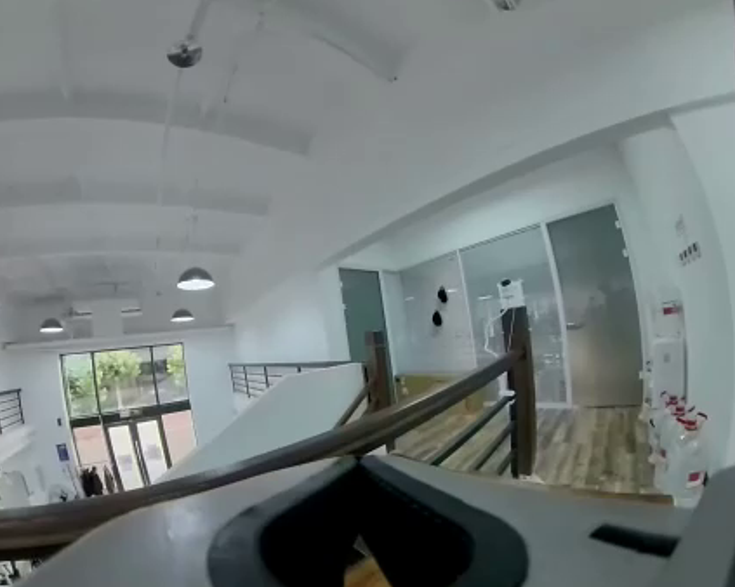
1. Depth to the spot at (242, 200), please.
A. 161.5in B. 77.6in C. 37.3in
A
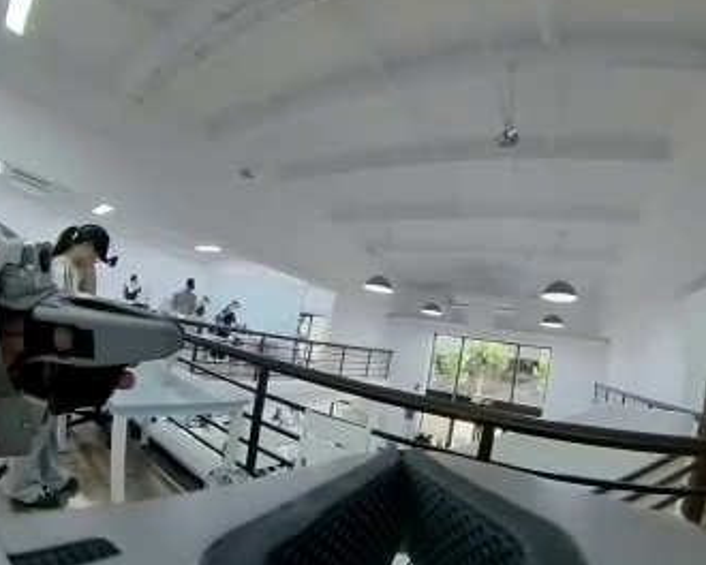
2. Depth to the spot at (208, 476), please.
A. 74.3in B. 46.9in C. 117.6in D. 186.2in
A
